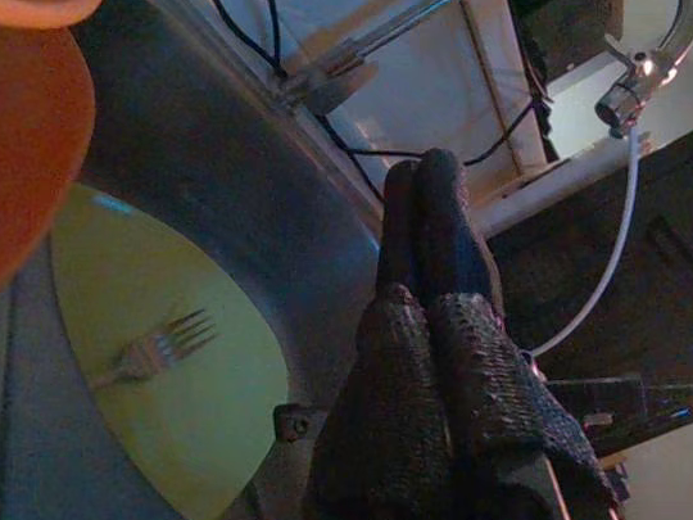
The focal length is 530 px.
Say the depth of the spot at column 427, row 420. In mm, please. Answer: 61 mm
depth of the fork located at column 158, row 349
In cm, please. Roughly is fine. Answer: 35 cm
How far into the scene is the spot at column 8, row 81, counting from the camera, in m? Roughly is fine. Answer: 0.17 m
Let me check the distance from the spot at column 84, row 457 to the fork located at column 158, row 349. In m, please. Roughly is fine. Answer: 0.21 m
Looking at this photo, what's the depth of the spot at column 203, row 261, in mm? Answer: 395 mm
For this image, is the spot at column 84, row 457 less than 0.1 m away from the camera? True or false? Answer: false
